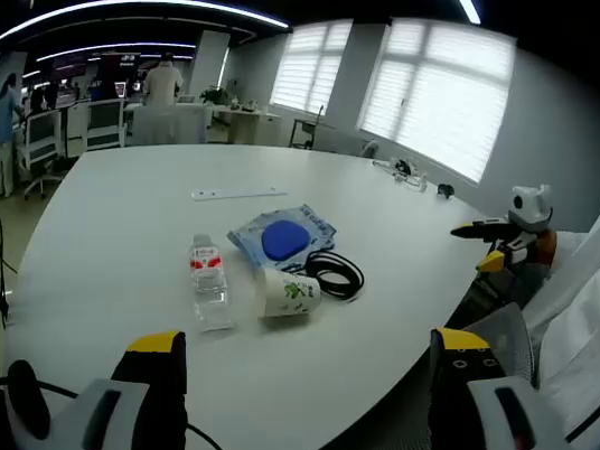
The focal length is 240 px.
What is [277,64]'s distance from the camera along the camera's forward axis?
4077 mm

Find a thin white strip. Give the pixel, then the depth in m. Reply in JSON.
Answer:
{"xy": [237, 194], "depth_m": 0.649}

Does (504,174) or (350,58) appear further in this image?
(350,58)

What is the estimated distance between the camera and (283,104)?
4077mm

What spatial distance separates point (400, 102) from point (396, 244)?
251.8cm

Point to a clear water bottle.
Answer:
(209,283)

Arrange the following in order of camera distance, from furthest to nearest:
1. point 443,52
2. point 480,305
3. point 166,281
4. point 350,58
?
1. point 350,58
2. point 443,52
3. point 480,305
4. point 166,281

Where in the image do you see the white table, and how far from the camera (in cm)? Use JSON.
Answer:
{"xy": [112, 222], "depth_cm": 39.6}

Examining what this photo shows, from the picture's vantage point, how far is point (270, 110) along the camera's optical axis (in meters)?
4.37

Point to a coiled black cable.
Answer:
(335, 271)

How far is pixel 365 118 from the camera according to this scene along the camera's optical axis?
2821 mm

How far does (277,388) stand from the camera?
22.7 centimetres

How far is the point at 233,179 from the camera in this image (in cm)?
74.0

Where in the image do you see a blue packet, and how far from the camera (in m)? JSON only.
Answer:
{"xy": [281, 235], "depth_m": 0.461}

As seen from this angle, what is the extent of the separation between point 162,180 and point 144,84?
241.8 centimetres

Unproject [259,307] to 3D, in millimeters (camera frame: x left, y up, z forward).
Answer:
(62, -122, 335)

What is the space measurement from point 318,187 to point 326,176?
0.19 metres

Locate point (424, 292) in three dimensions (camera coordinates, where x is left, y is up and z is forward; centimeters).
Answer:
(-27.4, -14.8, 45.4)

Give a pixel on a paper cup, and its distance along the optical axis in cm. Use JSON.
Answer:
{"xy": [287, 293], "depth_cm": 30.7}

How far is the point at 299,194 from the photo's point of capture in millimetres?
760

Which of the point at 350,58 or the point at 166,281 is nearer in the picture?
the point at 166,281

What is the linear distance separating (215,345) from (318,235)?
31.4 centimetres

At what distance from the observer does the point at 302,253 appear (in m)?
0.46
